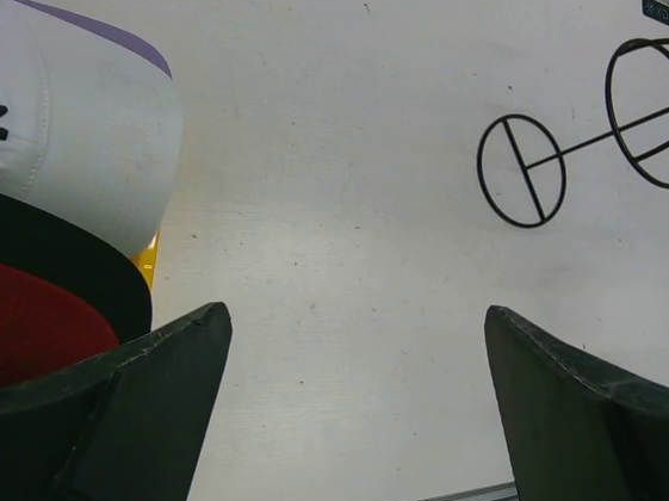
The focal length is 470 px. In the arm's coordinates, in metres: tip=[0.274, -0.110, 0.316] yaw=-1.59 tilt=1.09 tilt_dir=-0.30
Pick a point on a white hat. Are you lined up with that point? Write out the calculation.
White hat: at (91, 110)
Spot straight below the gripper: (210, 322)
Gap right in the image ≈ -0.096 m
Gap up in the image ≈ 0.131 m
Image right, in the arm's axes = (cos(yaw), sin(yaw)) = (cos(-1.59), sin(-1.59)) = (-0.019, -1.000)
Image up, in the arm's axes = (-sin(yaw), cos(yaw)) = (1.000, -0.019)
Move = gap right × image right + gap up × image up = -0.096 × (-0.019, -1.000) + 0.131 × (1.000, -0.019) = (0.133, 0.094) m
New position = tip + move = (0.274, -0.110) + (0.133, 0.094) = (0.407, -0.016) m
Length of the move = √(0.133² + 0.094²) = 0.163 m
Lined up (within 0.02 m)? 0.163 ≥ 0.02, so no
